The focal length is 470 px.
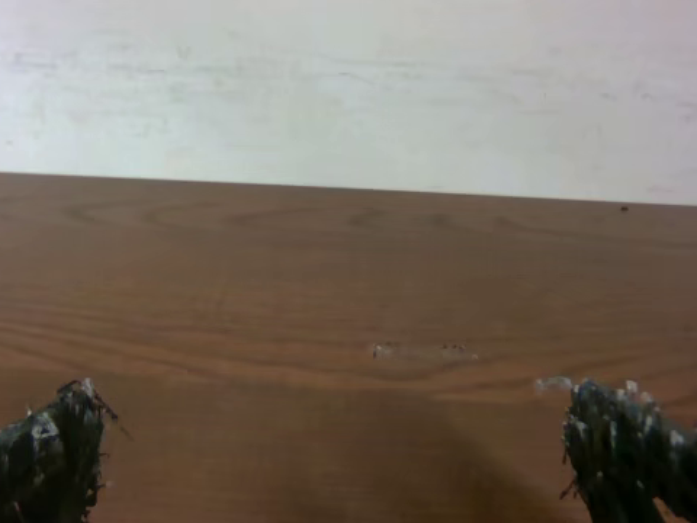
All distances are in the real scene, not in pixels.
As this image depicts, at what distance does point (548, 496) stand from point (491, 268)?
0.236 m

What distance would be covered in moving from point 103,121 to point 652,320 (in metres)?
0.629

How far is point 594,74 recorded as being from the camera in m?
0.534

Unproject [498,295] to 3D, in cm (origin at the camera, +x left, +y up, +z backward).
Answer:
(-13.3, -3.0, -42.6)

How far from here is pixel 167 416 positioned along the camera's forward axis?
293mm

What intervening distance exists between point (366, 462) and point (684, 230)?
1.607ft

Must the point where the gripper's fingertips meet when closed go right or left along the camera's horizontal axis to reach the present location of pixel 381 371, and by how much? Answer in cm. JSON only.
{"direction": "right", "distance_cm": 2.8}

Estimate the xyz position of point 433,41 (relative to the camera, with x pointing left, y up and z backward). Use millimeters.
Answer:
(-93, 243, -522)

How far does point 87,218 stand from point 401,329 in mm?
376

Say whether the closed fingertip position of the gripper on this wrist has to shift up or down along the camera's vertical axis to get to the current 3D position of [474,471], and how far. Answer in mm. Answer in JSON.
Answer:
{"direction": "down", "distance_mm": 86}

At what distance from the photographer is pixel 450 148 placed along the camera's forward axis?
22.84 inches

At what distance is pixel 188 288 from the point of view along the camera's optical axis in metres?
0.410

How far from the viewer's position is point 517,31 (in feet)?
1.688

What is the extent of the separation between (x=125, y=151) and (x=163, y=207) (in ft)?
0.373

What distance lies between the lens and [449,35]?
1.700ft

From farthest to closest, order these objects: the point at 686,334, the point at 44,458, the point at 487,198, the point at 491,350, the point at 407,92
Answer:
the point at 487,198 → the point at 407,92 → the point at 686,334 → the point at 491,350 → the point at 44,458

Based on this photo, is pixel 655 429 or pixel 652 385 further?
pixel 652 385

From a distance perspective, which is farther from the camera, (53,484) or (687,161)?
(687,161)

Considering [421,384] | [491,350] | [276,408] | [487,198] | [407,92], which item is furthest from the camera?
[487,198]

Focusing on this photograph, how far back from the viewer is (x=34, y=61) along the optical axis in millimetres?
541

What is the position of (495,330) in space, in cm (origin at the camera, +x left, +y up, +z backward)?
(-11.7, -5.5, -38.4)

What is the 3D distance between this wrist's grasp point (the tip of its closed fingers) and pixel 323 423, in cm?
21.3

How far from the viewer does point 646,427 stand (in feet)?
0.256

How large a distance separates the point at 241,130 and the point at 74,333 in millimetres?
322

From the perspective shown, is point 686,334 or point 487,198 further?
point 487,198

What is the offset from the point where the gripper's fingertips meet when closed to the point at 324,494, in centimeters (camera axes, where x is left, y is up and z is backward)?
(0.8, -9.3, -16.1)

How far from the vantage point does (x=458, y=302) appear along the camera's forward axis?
414mm
